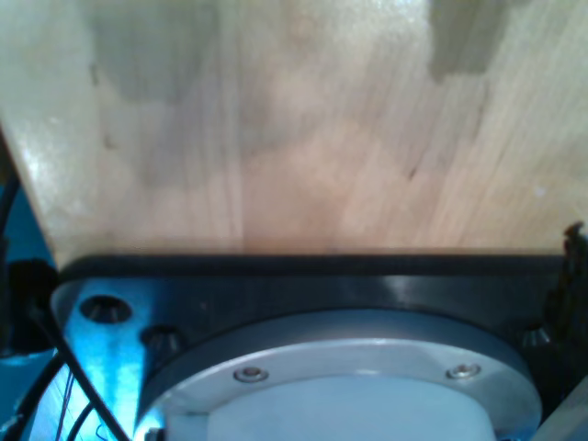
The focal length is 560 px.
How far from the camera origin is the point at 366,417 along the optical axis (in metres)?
0.130

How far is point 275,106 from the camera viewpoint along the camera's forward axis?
0.101 m

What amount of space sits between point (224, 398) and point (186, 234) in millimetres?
46

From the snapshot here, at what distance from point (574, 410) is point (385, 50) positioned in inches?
6.56

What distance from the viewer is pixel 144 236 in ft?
0.407

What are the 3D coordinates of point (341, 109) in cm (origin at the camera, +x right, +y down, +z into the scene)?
(0.9, -2.1, 10.2)

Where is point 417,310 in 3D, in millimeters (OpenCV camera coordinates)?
(31, 21, 137)

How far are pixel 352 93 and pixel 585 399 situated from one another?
157 millimetres

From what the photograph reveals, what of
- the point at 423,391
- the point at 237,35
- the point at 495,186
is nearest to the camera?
the point at 237,35

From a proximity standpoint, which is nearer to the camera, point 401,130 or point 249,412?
point 401,130

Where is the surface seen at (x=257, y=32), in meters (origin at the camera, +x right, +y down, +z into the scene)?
(-0.005, -0.031, 0.091)

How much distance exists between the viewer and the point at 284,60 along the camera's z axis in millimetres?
94

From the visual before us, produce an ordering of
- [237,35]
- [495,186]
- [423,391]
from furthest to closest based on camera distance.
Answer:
[423,391] > [495,186] > [237,35]

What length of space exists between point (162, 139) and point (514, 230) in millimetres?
80

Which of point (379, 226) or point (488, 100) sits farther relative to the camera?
point (379, 226)

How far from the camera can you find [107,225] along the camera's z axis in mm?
121

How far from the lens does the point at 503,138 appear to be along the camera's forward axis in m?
0.108

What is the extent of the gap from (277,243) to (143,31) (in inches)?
2.20

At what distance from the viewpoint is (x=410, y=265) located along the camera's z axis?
0.132 meters

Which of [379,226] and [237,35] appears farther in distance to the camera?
[379,226]

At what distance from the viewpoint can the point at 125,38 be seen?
90 mm

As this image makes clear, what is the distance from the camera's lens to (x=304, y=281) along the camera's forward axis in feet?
0.425

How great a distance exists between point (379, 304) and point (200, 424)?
56 mm
